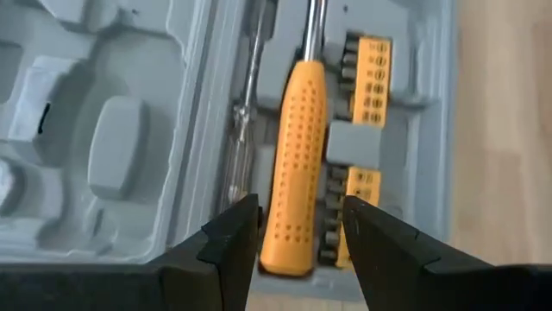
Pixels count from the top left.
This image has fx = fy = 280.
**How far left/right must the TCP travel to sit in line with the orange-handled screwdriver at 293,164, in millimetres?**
3 mm left

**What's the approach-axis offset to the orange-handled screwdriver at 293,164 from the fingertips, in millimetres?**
31 mm

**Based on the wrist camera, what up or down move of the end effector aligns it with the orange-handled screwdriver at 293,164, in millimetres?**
6 mm up

